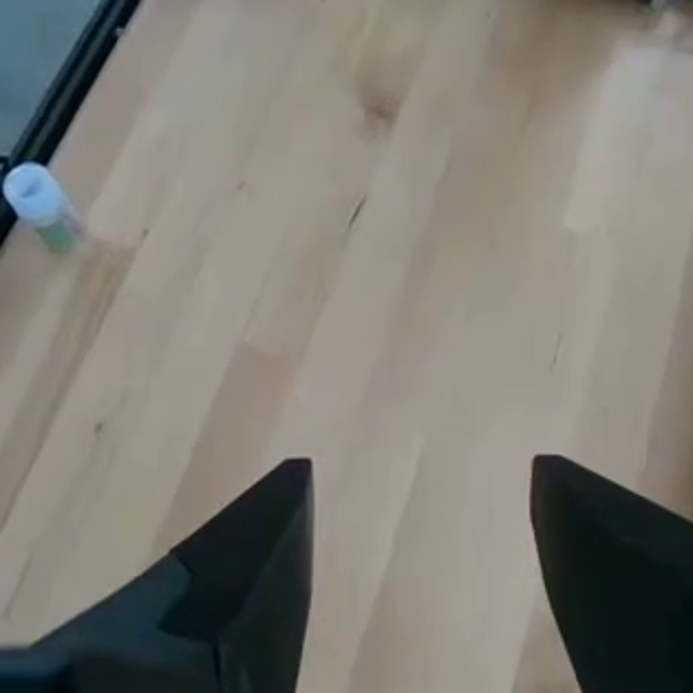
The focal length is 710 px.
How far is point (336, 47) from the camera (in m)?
0.58
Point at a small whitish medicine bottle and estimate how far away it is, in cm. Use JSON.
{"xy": [34, 193], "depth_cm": 46.6}
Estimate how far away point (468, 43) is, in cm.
58.1
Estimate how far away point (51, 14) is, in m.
1.62
